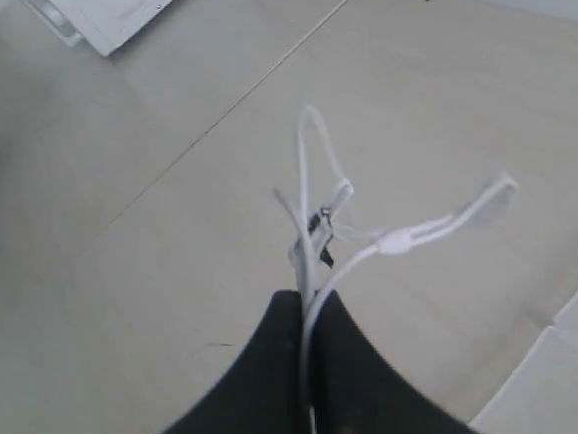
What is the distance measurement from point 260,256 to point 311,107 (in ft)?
0.630

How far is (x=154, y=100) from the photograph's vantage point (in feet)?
2.482

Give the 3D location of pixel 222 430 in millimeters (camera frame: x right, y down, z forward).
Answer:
(-9, 28, 67)

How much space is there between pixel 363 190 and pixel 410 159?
0.166 feet

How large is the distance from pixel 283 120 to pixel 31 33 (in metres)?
1.094

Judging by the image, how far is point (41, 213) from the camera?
2.414 feet

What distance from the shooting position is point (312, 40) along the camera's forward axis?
63.0cm

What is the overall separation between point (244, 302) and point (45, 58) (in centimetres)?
97.9

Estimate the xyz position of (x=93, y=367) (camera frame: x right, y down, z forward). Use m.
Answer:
(-0.194, 0.149, 0.503)

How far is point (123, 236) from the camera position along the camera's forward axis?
23.64 inches

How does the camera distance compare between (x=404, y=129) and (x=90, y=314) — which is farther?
(x=90, y=314)

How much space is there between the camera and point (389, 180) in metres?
0.441

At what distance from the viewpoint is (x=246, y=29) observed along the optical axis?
0.735m

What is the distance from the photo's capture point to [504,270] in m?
0.346

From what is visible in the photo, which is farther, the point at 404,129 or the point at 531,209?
the point at 404,129

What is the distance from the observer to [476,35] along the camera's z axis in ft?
1.597

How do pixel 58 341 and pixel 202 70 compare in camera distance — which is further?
pixel 202 70
